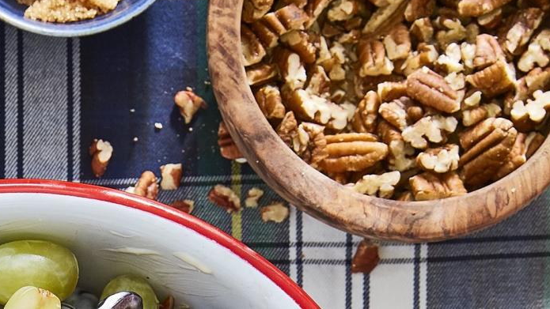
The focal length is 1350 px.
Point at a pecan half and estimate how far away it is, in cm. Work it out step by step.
Position in the image: (486, 150)
Endpoints: (467, 186), (503, 118)
Size in the image = sqrt((503 - 467)**2 + (186 - 118)**2) = 77 px
True size ~ 2.8 cm
Distance = focal length * true size / size in the image = 1350 * 2.8 / 77 = 49.1 cm
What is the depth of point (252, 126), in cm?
46.5
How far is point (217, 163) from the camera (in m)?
0.525
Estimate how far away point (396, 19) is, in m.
0.498
